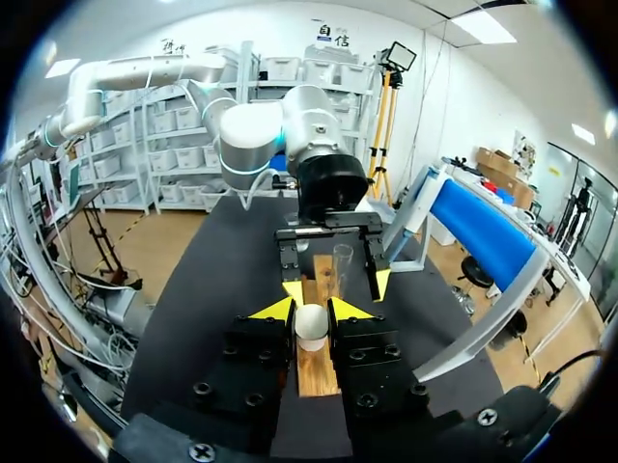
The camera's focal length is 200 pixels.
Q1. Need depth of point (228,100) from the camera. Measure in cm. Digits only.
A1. 39.8

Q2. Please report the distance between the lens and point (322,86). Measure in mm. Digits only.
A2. 1451

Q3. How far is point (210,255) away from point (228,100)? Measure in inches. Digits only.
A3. 15.4

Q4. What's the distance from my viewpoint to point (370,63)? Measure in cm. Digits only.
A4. 170.7

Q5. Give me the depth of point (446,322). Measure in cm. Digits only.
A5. 33.7

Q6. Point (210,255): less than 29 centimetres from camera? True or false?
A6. false

